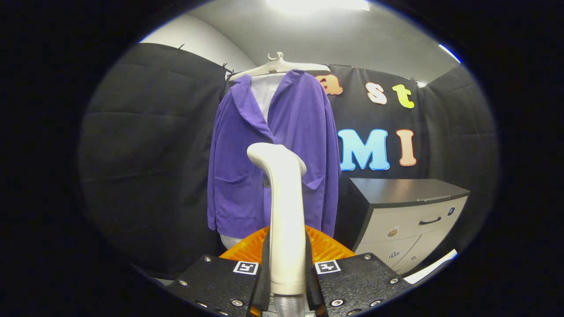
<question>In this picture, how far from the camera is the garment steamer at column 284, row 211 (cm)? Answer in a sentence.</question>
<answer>From the lens, the garment steamer at column 284, row 211 is about 11.8 centimetres away.</answer>
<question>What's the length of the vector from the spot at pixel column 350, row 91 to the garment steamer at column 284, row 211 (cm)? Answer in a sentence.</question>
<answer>The estimated distance from the garment steamer at column 284, row 211 to the spot at pixel column 350, row 91 is 110.8 centimetres.</answer>
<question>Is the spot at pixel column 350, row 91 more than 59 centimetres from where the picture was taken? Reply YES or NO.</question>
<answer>YES</answer>
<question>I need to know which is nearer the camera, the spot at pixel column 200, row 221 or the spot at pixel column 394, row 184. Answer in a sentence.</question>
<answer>Weighing the spot at pixel column 200, row 221 against the spot at pixel column 394, row 184 for camera distance, the nearer is the spot at pixel column 394, row 184.</answer>
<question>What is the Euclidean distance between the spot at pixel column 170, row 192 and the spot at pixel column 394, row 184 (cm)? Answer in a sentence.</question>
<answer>Taking depth into account, the spot at pixel column 170, row 192 and the spot at pixel column 394, row 184 are 113.5 centimetres apart.</answer>
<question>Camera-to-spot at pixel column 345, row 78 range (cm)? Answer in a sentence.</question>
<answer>The estimated depth of the spot at pixel column 345, row 78 from the camera is 87.8 centimetres.</answer>
